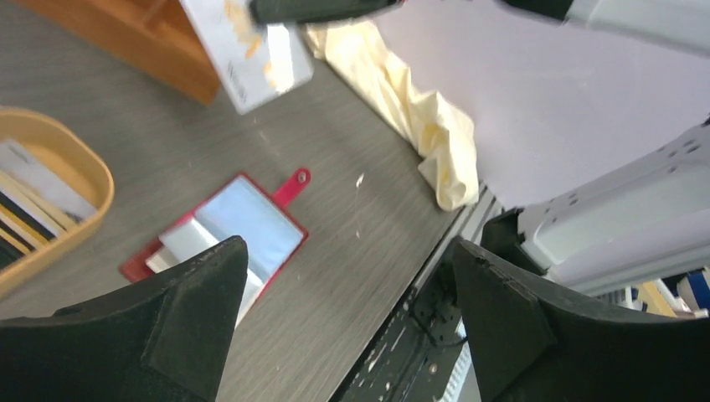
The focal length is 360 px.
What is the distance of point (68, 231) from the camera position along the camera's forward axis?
0.258 m

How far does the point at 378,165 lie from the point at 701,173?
0.368 meters

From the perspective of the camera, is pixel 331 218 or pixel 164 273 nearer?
pixel 164 273

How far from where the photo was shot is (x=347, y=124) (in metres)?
0.562

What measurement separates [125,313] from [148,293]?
15 millimetres

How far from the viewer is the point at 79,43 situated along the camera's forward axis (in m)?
0.352

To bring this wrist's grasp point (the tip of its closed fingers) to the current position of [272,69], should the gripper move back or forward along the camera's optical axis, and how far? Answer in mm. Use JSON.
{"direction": "forward", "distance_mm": 43}

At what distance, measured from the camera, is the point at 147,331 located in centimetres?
7.7

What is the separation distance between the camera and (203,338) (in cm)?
10.6

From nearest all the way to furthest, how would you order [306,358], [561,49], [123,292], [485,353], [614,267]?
[123,292], [485,353], [306,358], [561,49], [614,267]

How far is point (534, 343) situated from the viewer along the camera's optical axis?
8.1 cm

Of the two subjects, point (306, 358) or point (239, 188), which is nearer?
point (306, 358)

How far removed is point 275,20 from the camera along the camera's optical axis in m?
0.185

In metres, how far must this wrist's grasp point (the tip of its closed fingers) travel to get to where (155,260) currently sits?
0.219

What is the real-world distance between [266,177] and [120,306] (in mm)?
350

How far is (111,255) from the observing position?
28.7 cm

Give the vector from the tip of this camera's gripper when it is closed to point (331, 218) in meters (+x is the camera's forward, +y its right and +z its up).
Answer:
(0.304, -0.027, -0.001)

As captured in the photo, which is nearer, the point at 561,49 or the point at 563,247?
the point at 563,247

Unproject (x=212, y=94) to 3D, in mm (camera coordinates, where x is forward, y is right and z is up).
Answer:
(399, -158, 121)

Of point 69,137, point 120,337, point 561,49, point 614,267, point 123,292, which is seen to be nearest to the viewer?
point 120,337

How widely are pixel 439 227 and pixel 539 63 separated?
1.104 feet

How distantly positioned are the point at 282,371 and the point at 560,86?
2.053 feet

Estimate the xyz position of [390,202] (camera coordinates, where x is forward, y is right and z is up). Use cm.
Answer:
(54.0, 5.3, 0.2)

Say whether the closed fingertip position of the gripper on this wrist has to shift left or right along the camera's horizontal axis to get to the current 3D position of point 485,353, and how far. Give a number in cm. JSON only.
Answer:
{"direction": "right", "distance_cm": 4.3}

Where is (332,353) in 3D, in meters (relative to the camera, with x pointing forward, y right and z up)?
(0.368, -0.022, -0.153)

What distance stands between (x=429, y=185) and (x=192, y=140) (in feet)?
1.286

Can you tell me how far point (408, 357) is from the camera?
0.426m
